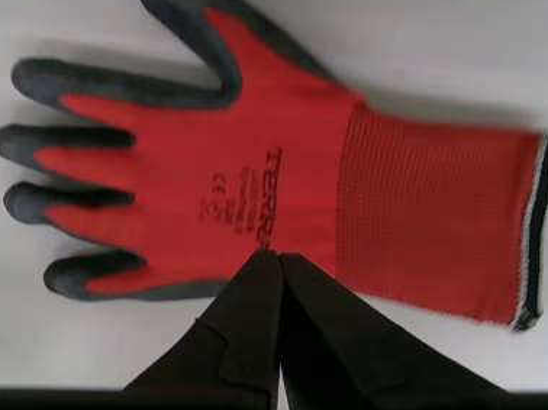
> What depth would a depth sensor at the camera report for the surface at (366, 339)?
Roughly 7.1 cm
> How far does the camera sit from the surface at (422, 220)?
Roughly 22.3 cm
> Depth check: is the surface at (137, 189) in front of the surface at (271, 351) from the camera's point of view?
No
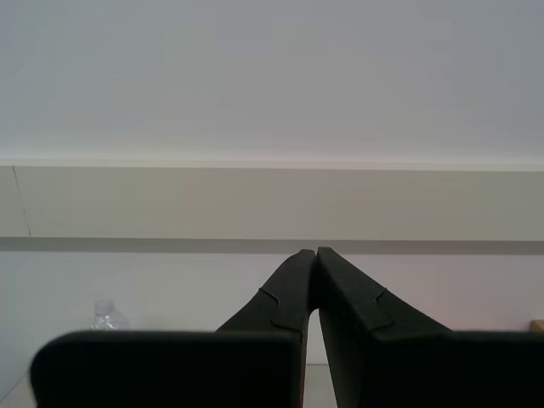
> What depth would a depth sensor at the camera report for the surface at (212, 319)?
Roughly 51.3 cm
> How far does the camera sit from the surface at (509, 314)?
Roughly 50.1 cm
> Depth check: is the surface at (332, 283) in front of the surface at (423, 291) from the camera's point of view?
Yes
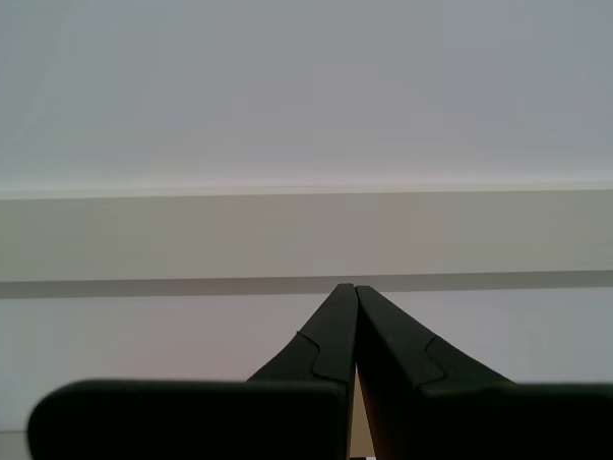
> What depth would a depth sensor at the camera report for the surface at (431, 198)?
Roughly 45.3 cm
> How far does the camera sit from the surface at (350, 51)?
Roughly 41.7 cm
